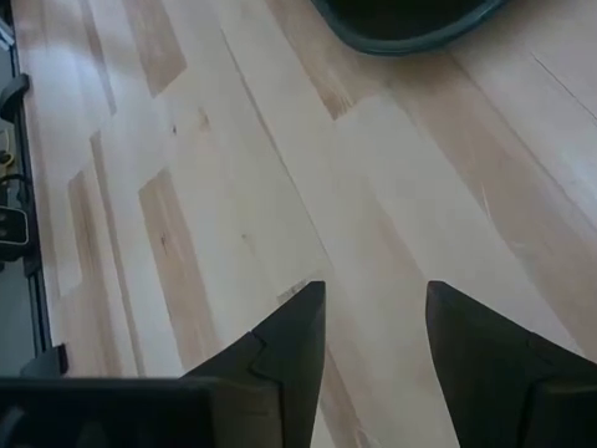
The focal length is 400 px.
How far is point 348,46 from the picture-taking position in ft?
0.875

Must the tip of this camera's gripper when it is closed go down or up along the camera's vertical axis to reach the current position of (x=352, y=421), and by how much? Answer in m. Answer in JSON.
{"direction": "down", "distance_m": 0.085}

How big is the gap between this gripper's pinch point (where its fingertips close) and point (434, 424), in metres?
0.120

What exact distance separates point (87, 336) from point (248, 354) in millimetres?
338

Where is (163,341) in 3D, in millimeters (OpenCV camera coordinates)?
(-96, 85, 301)

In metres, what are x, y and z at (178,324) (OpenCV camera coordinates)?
(-0.085, 0.072, 0.297)

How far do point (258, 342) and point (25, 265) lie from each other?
446 mm

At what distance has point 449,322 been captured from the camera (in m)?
0.084

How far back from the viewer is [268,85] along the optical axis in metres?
0.300

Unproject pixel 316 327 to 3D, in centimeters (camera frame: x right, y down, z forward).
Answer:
(0.4, 2.2, 8.4)

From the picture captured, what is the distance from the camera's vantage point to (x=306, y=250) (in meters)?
0.250

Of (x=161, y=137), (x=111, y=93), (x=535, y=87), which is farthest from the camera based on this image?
(x=111, y=93)

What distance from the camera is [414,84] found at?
233 mm

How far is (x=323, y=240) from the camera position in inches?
9.62

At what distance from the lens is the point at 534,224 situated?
0.595 feet

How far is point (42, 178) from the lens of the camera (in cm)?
45.7

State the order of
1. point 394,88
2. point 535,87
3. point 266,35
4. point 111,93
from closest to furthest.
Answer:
point 535,87 → point 394,88 → point 266,35 → point 111,93

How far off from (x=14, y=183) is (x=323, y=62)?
39.4cm

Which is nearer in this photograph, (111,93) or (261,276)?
(261,276)

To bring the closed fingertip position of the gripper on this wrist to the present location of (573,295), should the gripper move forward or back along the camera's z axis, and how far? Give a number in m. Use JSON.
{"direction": "forward", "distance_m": 0.059}

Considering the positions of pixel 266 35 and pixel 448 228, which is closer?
pixel 448 228

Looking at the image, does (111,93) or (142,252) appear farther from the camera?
(111,93)

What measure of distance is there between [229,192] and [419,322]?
0.165m

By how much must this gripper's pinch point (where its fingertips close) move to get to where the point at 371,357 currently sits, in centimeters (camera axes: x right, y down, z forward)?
(1.8, 5.3, 10.4)

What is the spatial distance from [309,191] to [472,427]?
19.5 centimetres

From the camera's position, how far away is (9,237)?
16.06 inches

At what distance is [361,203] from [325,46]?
0.393ft
